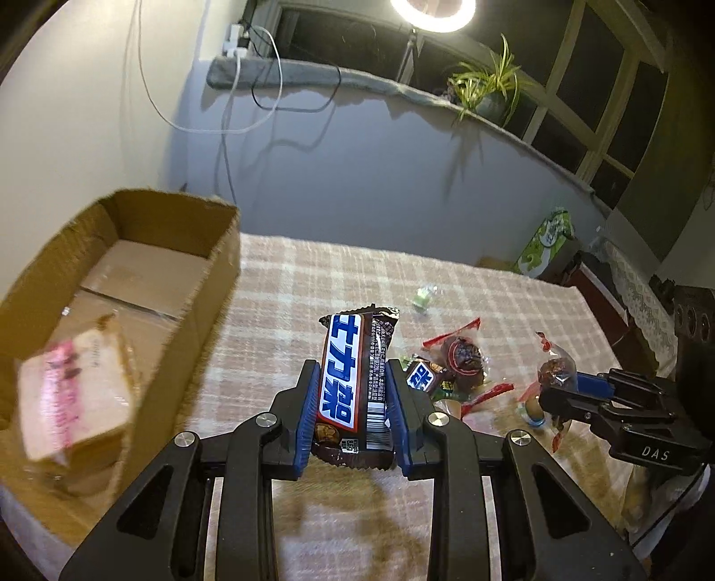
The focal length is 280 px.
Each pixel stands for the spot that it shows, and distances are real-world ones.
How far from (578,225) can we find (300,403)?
1.261m

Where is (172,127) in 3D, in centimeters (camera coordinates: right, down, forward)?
(-37.6, -35.5, 40.0)

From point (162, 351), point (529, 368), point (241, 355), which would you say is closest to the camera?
point (162, 351)

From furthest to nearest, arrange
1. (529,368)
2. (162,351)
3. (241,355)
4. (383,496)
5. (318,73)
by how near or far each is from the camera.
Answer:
(318,73) → (529,368) → (241,355) → (383,496) → (162,351)

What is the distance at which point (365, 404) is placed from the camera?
0.104 meters

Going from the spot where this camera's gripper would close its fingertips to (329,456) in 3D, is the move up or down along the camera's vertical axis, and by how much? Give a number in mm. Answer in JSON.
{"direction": "down", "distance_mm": 29}

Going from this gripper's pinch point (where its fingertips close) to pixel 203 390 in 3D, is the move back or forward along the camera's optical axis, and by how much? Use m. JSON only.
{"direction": "forward", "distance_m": 0.028}

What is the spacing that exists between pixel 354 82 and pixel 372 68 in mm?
824

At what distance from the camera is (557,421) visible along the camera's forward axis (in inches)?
5.23

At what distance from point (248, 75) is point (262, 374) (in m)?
0.597

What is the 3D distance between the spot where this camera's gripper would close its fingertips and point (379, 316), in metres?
0.029

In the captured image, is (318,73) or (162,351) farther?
(318,73)

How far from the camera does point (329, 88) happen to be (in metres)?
0.475

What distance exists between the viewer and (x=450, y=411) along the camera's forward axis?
18.8 centimetres

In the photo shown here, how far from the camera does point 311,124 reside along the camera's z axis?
1.764 feet

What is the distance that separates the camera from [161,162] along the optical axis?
16.02 inches

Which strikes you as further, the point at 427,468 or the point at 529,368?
the point at 529,368

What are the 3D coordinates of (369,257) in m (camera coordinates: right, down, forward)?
(0.019, -0.044, 0.305)

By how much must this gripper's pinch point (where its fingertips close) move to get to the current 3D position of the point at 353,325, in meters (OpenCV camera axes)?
(0.001, -0.021, 0.002)

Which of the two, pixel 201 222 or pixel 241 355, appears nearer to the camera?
pixel 241 355

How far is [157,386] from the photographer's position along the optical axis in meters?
0.102

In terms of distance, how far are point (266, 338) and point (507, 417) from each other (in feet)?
0.726

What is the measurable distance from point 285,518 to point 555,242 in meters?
1.018

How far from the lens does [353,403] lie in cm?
10.5

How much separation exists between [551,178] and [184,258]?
1010mm

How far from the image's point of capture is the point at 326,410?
0.101 meters

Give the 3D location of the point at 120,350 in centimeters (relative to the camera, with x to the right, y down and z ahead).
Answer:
(-14.2, 3.3, 12.1)
